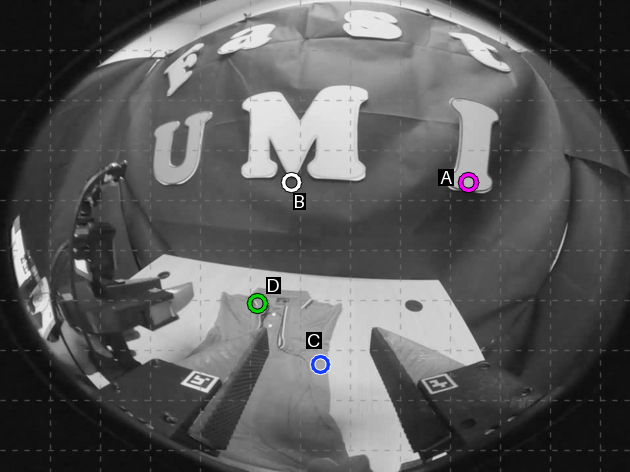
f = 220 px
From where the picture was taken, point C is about 340 millimeters away.
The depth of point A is 442 millimeters.
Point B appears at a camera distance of 546 millimeters.
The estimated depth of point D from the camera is 520 millimeters.
